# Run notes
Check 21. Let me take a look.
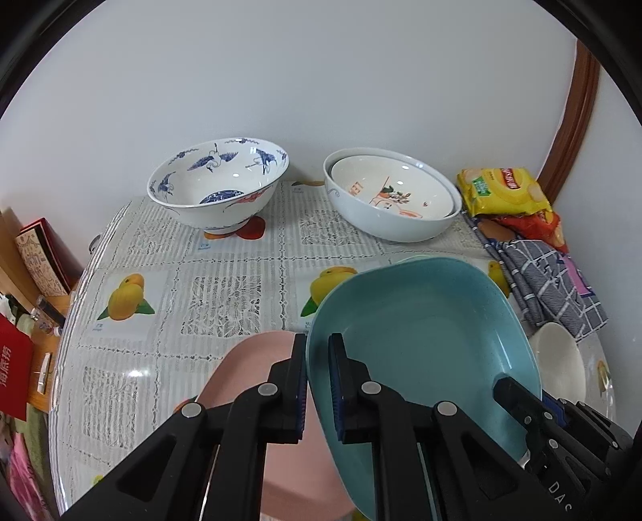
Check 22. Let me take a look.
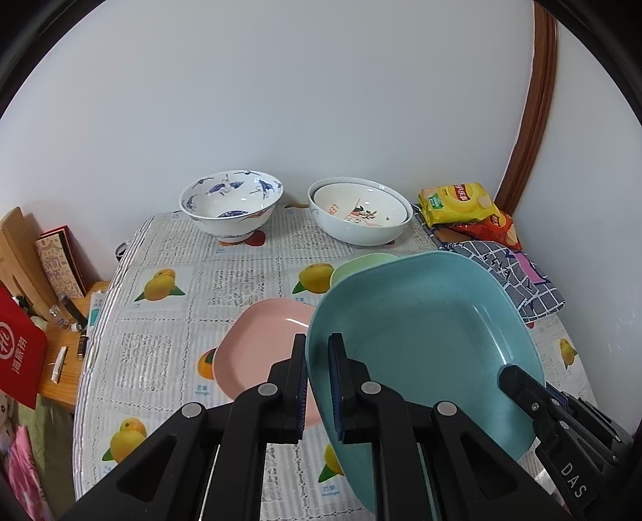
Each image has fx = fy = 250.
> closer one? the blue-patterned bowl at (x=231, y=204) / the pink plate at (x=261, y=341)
the pink plate
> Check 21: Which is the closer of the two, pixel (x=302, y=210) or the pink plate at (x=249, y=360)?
the pink plate at (x=249, y=360)
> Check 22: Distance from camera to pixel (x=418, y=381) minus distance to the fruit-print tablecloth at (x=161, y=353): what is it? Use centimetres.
roughly -12.4cm
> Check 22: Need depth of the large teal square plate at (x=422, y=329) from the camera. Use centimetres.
roughly 14.9cm
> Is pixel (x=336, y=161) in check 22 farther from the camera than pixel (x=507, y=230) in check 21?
yes
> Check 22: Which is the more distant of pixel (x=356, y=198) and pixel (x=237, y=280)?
pixel (x=356, y=198)
